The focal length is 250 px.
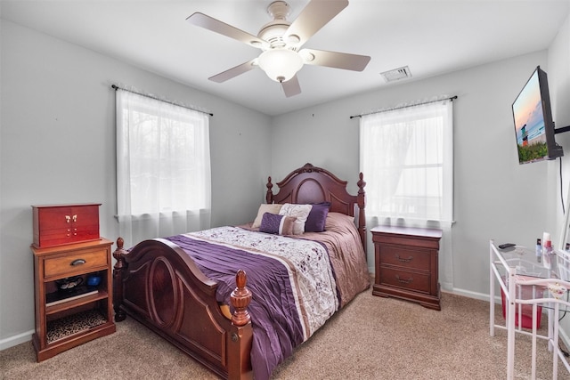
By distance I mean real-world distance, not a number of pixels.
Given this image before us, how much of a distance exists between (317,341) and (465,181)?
7.70 feet

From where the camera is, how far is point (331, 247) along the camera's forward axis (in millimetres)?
2557

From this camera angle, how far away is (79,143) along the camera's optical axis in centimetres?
239

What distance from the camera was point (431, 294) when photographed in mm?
2588

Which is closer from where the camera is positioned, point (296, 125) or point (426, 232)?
point (426, 232)

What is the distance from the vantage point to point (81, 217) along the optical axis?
2.15 meters

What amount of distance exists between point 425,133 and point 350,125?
3.29 ft

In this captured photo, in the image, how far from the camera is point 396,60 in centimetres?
266

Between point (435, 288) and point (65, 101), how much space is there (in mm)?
3961

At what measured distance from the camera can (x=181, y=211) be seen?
3141 mm

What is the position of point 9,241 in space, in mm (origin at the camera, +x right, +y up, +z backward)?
(-2201, -413, -2029)

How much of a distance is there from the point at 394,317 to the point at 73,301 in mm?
2790

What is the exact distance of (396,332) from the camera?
85.0 inches

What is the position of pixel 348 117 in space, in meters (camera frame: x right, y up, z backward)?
(0.93, 1.05, -3.70)

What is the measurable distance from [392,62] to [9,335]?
424 centimetres

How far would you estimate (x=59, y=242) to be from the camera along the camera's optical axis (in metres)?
2.05

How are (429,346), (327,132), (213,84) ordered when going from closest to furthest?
(429,346)
(213,84)
(327,132)

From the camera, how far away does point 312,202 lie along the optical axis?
377 cm

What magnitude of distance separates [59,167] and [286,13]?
233 cm

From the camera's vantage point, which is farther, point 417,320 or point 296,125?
point 296,125

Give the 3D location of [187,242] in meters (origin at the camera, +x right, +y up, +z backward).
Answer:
(-0.96, -0.52, -2.50)

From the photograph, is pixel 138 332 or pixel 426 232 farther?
pixel 426 232

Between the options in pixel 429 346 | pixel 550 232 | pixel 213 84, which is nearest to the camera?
pixel 429 346
